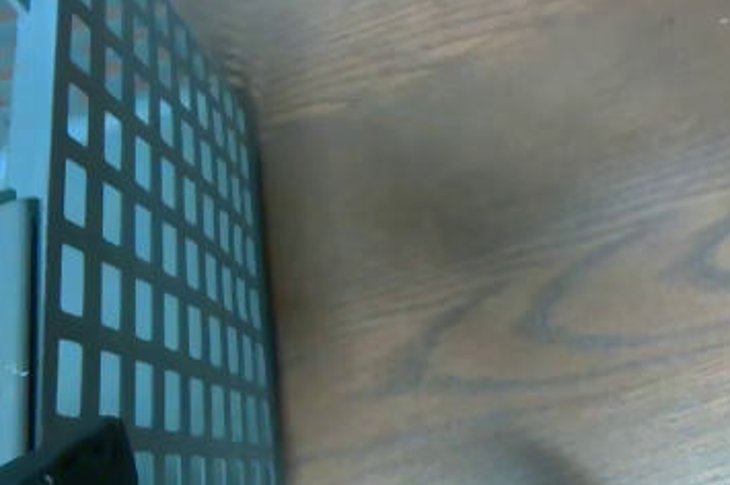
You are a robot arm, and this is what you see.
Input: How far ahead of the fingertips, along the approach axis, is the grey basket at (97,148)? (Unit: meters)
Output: roughly 0.188 m
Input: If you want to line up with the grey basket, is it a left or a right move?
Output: left
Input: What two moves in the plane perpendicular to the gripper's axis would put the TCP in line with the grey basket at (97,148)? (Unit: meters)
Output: left by 0.152 m / down by 0.022 m
